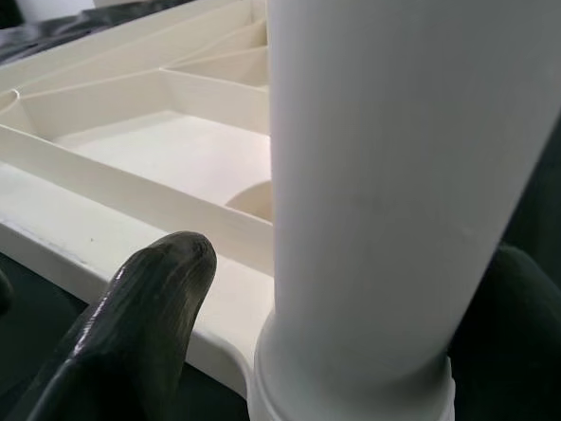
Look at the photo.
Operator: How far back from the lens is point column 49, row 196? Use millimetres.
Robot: 186
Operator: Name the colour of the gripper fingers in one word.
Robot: Black
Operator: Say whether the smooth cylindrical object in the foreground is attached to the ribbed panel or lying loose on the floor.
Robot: Attached to the panel
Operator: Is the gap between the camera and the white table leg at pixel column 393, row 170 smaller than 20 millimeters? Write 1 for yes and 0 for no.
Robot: 0
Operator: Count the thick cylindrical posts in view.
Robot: There is one thick cylindrical post.
